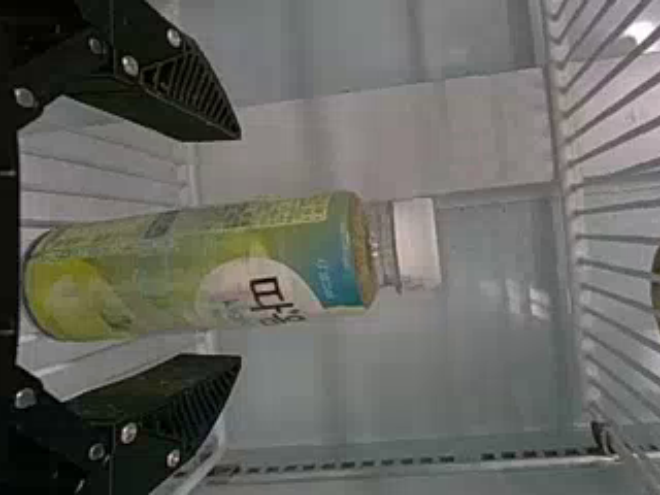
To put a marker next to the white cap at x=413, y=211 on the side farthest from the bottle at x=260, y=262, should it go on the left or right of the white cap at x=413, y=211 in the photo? right
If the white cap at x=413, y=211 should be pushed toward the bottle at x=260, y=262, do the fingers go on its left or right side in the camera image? right
